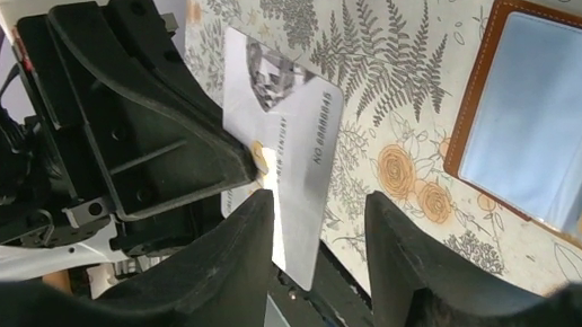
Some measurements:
Q: How far forward until the jaws are level with the card holder at (564, 67)? Spell it out.
A: nine centimetres
Q: sideways offset the card holder at (564, 67) vs gripper
Spell it out.
A: eleven centimetres to the right
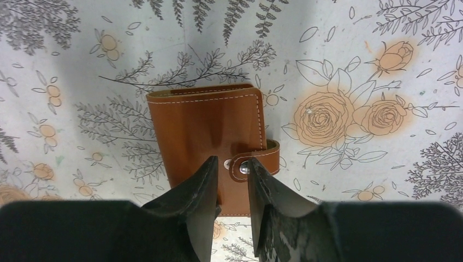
Q: How far forward until the jaws are level with the brown leather card holder at (208, 118)? Spell it out.
A: two centimetres
